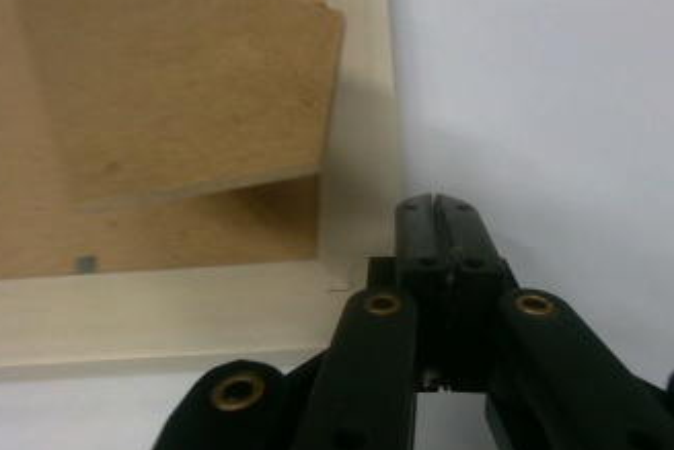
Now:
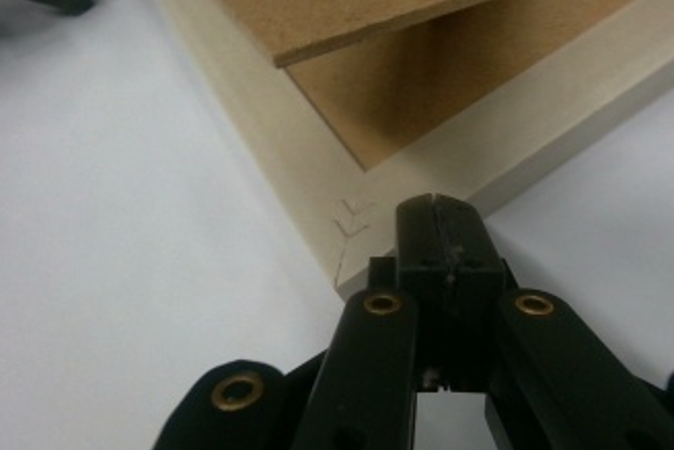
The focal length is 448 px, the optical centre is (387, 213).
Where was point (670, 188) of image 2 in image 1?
[163, 299]
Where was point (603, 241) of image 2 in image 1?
[90, 371]
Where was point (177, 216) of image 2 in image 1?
out of view
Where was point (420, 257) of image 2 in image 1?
on the gripper
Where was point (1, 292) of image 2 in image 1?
out of view
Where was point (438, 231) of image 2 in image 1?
on the gripper
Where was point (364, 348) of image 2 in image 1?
on the gripper
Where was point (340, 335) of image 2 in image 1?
on the gripper
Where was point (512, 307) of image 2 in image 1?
on the gripper
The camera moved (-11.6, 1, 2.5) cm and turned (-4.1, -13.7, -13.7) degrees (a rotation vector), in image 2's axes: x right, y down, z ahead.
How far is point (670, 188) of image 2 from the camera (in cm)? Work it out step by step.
In image 1: (163, 299)
Lens distortion: small
With the camera's turn undone = (163, 299) rotated by (4.1, 13.7, 13.7) degrees = (276, 222)
Parallax in x = 276 - 670 = -394 px
Pixels from centre = 276 - 387 = -111 px
Depth = (focal length * move right - pixels from centre * move ahead) / parallax = (448 * (-11.6) - (-111) * 2.5) / (-394) = (-5196.8 - (-277.5)) / (-394) = -4919.3 / (-394) = 12.5 cm
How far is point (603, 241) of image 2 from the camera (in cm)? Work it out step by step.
In image 1: (90, 371)
Lens distortion: small
With the camera's turn undone = (90, 371) rotated by (4.1, 13.7, 13.7) degrees = (207, 267)
Parallax in x = 207 - 603 = -396 px
Pixels from centre = 207 - 387 = -180 px
Depth = (focal length * move right - pixels from centre * move ahead) / parallax = (448 * (-11.6) - (-180) * 2.5) / (-396) = (-5196.8 - (-450)) / (-396) = -4746.8 / (-396) = 12.0 cm
